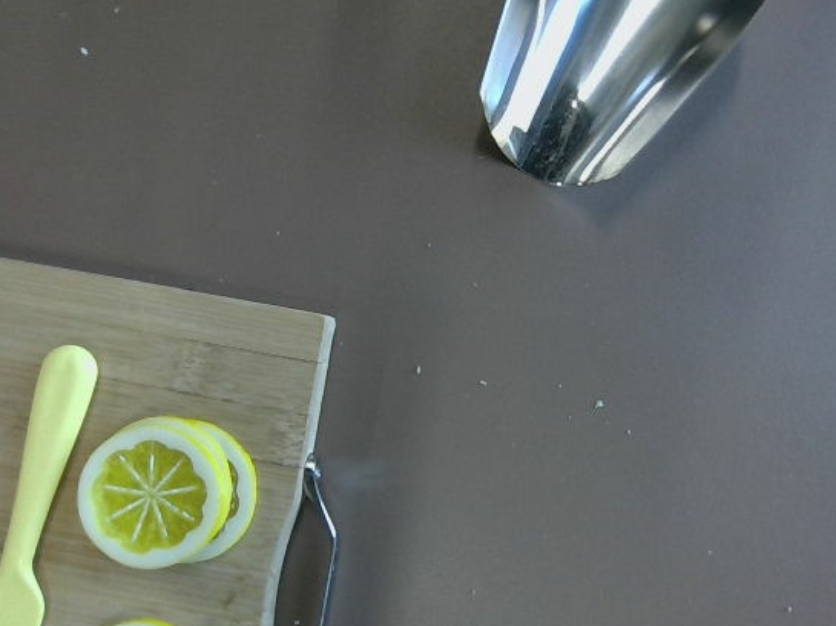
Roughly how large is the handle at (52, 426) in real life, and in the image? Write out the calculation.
Actual size ≈ 9.3 cm
Opposite edges: (15, 559), (76, 345)
Size in pixels = √((76 − 15)² + (559 − 345)²) = 223 px
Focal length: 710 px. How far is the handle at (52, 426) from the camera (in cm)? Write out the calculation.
Depth = focal length × actual size ÷ size in pixels = 710 × 9.3 ÷ 223 = 29.6 cm
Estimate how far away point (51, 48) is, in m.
0.320
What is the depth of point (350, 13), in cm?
31.9
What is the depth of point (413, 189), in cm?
31.8
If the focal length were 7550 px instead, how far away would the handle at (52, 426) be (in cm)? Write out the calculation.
Depth = focal length × actual size ÷ size in pixels = 7550 × 9.3 ÷ 223 = 314.9 cm
